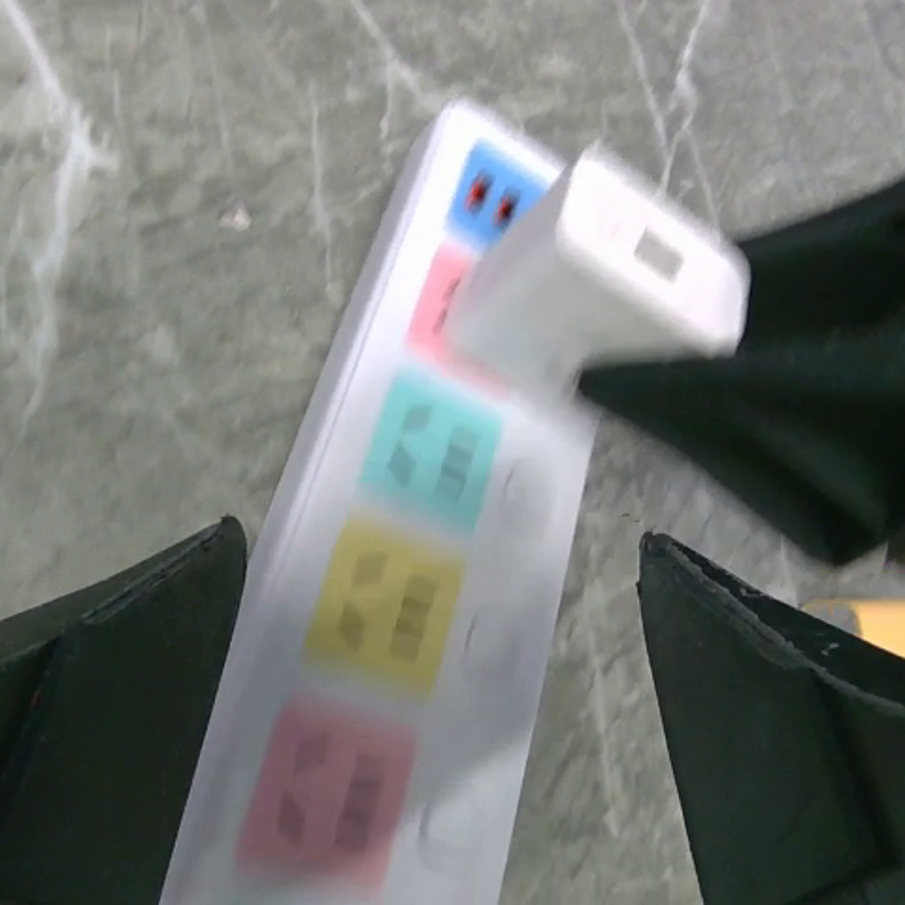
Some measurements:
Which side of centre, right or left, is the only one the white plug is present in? right
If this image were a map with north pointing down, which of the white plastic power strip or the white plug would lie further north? the white plastic power strip
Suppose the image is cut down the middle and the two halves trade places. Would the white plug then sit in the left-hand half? yes
